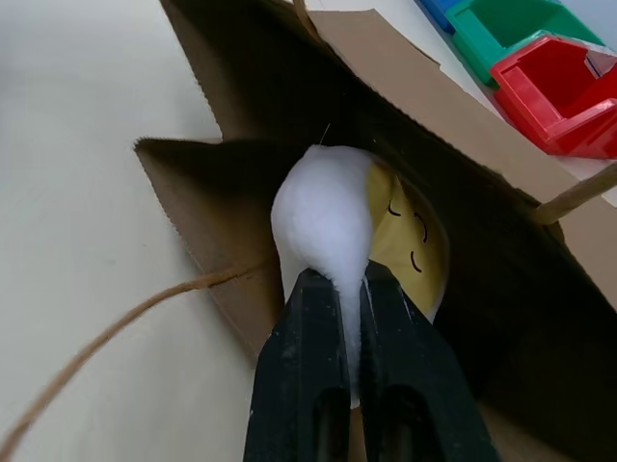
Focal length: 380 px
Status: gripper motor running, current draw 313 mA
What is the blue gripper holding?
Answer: The gripper is black, not blue, and it is holding a soft white plush item with a yellow face.
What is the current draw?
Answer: 313 mA
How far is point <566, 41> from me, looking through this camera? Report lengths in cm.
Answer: 38.7
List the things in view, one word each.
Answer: Bag, plush, gripper, bins, handles, table
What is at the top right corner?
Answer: There are colourful plastic bins in the top right corner.
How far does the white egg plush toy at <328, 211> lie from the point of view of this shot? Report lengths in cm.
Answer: 8.6
